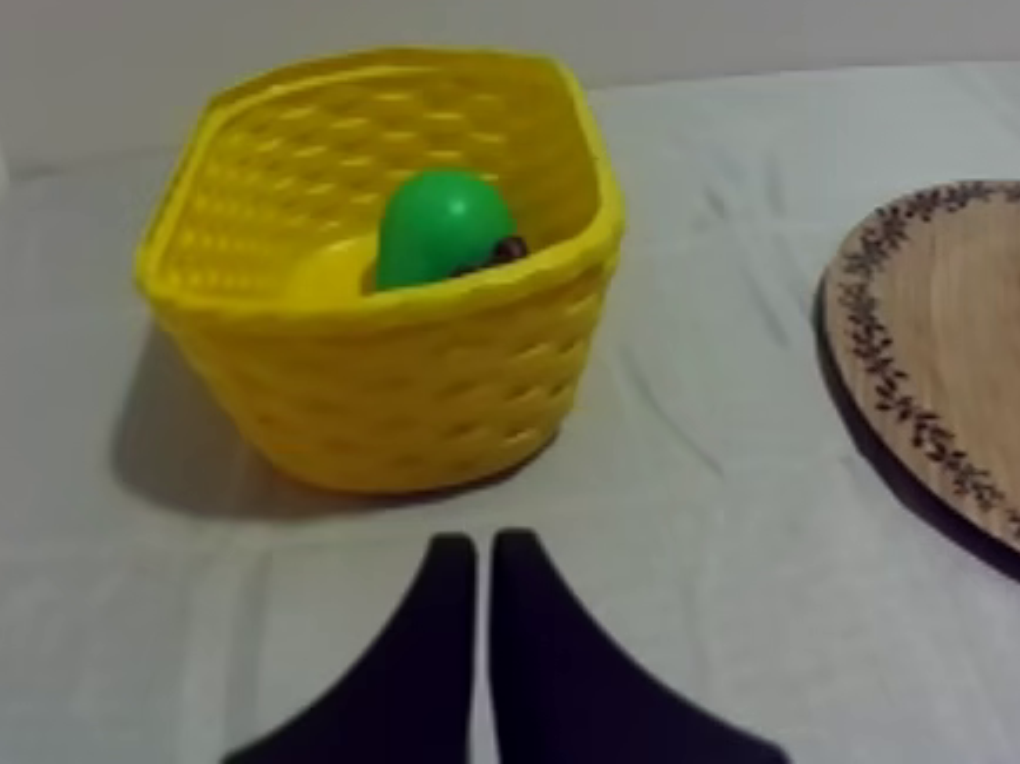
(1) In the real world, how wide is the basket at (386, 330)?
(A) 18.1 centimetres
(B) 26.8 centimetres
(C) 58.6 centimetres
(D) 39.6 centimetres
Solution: (A) 18.1 centimetres
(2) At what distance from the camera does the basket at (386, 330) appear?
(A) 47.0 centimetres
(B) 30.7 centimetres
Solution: (B) 30.7 centimetres
